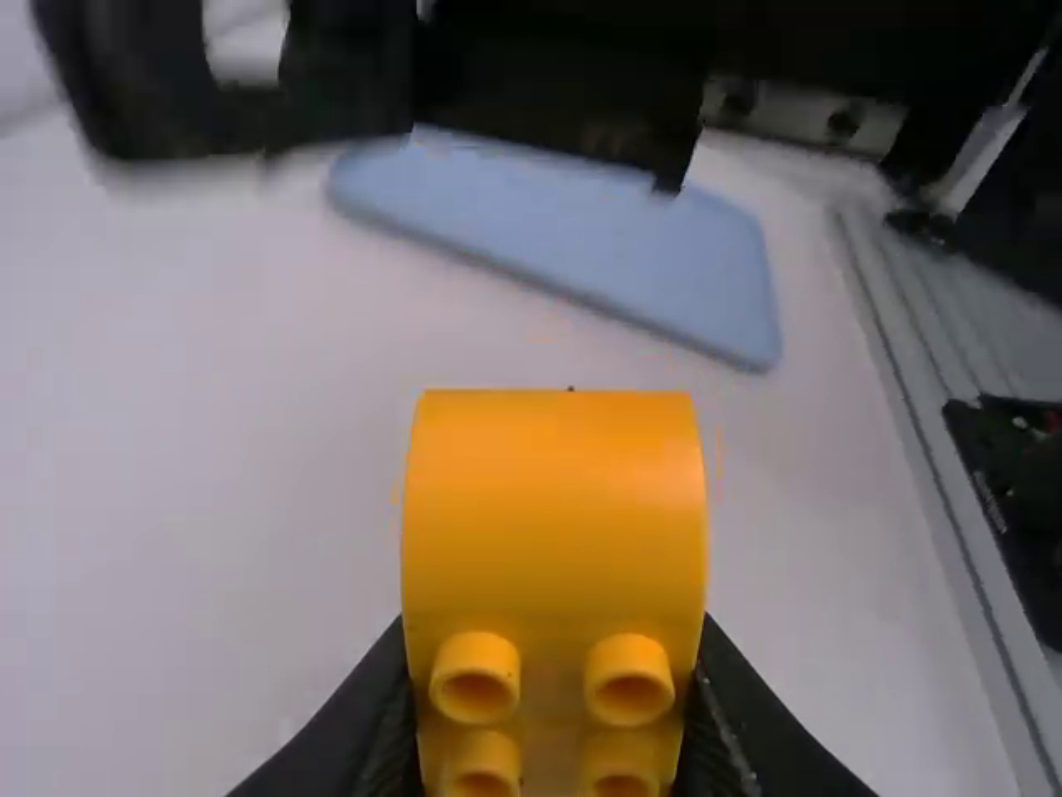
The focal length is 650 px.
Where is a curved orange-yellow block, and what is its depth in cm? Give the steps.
Position in the image: (556, 497)
Opposite edges: (402, 592), (706, 592)
Size in pixels = 706 - 402 = 304 px
Physical size ≈ 3.3 cm
Distance from the camera = focal length * physical size / size in pixels = 650 * 3.3 / 304 = 7.1 cm
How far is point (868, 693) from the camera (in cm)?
33.5
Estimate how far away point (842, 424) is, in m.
0.498
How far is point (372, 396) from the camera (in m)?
0.358
